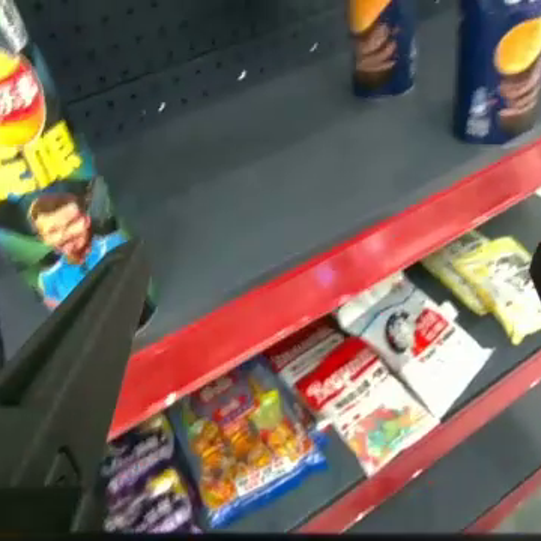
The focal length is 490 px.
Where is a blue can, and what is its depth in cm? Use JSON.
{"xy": [376, 81], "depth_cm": 48.9}
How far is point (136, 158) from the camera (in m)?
0.482
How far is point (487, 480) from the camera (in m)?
0.999
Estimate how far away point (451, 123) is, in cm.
43.4
